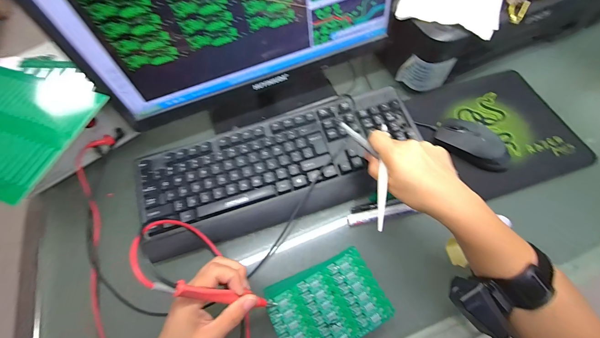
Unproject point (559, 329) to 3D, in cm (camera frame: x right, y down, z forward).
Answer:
(24.7, 15.2, 25.3)

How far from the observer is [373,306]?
1.024 feet

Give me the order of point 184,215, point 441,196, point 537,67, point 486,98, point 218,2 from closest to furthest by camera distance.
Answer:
point 441,196 → point 218,2 → point 184,215 → point 486,98 → point 537,67

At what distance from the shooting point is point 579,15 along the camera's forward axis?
452 millimetres

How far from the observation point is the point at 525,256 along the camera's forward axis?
0.882ft

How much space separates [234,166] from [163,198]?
110mm

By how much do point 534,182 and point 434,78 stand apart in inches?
8.35

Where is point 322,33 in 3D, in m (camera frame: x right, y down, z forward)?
(0.033, -0.200, 0.391)

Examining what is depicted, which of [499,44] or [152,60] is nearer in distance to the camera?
[152,60]

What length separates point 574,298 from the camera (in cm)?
25.8

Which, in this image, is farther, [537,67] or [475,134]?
[537,67]

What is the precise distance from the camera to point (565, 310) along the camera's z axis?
0.829ft

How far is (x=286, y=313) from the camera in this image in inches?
12.38

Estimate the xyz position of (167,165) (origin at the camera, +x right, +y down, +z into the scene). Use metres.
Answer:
(-0.198, -0.006, 0.399)

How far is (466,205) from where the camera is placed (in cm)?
27.1

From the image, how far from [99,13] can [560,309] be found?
55.0cm

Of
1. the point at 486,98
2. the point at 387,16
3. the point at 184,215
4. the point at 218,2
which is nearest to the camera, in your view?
the point at 218,2

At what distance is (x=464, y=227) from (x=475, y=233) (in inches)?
0.45

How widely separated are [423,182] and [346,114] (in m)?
0.18

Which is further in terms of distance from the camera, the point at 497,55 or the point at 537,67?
the point at 537,67

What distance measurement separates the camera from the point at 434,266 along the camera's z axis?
0.41 m

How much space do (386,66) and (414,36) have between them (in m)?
0.07

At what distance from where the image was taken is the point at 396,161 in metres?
0.30
